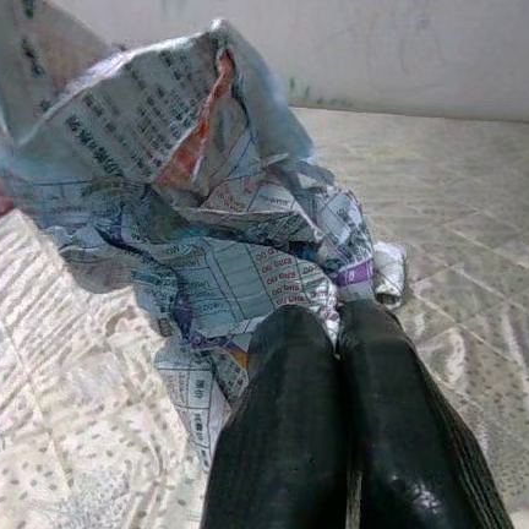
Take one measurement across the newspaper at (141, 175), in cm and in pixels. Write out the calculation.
Physical size ≈ 5.3 cm
Edge pixels: (56, 243), (269, 75)
Size in pixels = sqrt((269 - 56)^2 + (243 - 75)^2) = 271 px
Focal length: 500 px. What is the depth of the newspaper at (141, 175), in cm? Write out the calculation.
Distance = focal length * physical size / size in pixels = 500 * 5.3 / 271 = 9.8 cm
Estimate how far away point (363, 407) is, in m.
0.066
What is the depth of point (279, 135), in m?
0.108
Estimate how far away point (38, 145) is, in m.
0.082
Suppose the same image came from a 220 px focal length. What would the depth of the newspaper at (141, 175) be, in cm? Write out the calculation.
Distance = focal length * physical size / size in pixels = 220 * 5.3 / 271 = 4.3 cm
